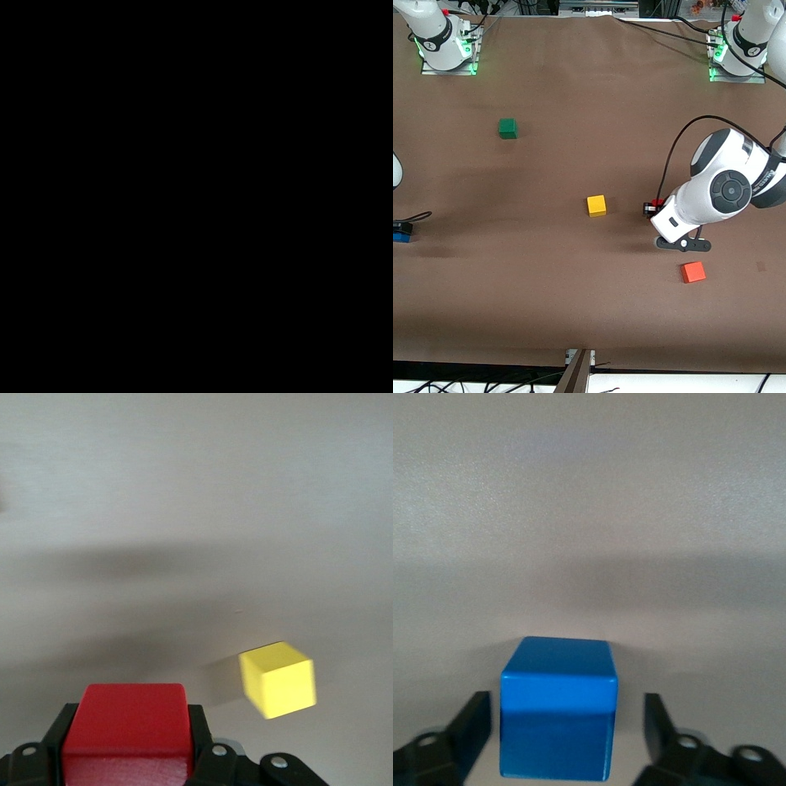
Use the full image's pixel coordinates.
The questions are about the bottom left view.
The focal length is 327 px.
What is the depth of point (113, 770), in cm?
12.4
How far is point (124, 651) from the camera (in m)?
0.320
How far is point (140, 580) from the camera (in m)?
0.304
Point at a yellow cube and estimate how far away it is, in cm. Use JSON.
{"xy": [279, 680], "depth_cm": 30.2}
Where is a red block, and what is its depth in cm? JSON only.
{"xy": [126, 725], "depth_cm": 13.7}
